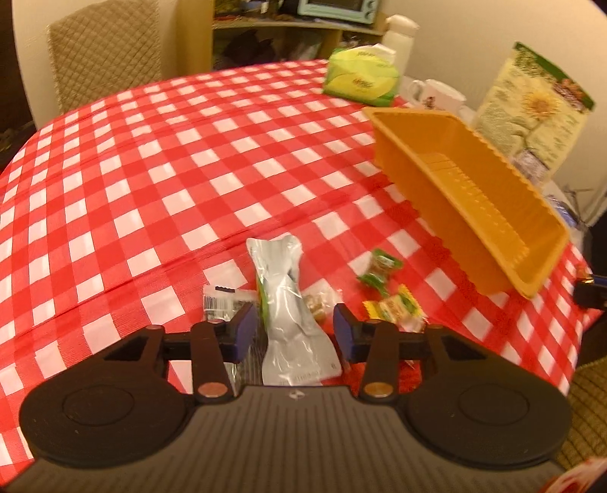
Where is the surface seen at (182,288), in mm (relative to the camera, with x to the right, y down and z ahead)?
(-89, 38, 206)

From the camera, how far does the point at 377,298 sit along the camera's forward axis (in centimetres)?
22.9

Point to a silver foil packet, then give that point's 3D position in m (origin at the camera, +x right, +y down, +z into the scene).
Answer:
(290, 300), at (-0.004, 0.040, 0.186)

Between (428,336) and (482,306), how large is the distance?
21.4 cm

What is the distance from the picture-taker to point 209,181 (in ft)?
0.946

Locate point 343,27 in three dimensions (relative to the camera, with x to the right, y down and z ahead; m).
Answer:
(0.209, -0.931, 0.971)

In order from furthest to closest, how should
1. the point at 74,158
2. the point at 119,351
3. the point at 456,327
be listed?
the point at 74,158 > the point at 456,327 > the point at 119,351

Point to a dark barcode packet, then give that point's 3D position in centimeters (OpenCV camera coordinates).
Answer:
(220, 303), at (-5.2, 4.4, 18.6)

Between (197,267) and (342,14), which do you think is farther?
(342,14)

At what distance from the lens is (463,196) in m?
0.346

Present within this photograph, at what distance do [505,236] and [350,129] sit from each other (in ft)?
0.910

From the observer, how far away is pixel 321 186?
1.007 ft

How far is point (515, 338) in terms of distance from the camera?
0.213 metres

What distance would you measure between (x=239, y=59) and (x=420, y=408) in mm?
1388

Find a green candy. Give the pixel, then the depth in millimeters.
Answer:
(379, 269), 231 millimeters

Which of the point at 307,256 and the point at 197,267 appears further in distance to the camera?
the point at 307,256

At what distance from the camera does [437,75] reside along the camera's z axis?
1011 mm

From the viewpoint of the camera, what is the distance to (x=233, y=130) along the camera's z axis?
0.358 metres

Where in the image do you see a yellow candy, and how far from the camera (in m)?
(395, 307), 0.214 m

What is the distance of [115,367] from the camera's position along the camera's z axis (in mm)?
60

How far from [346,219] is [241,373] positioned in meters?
0.179
